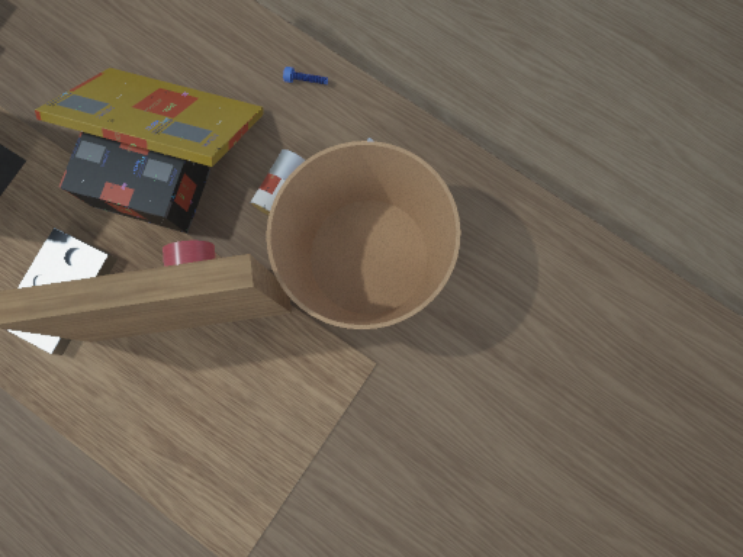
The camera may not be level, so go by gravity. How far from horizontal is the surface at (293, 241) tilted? 77 deg.
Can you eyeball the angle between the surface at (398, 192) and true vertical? 14 deg.
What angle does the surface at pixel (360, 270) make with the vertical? 90 deg.
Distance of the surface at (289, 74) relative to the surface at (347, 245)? 187 millimeters.
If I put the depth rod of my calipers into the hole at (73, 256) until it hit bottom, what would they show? 6 millimeters.
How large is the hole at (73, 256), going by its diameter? 19 millimeters.
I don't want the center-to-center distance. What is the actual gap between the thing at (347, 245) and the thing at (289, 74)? 120 millimeters.
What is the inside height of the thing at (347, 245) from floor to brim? 89 millimeters.
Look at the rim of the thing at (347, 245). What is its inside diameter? 153 millimeters.
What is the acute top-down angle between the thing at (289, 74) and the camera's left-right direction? 12 deg.
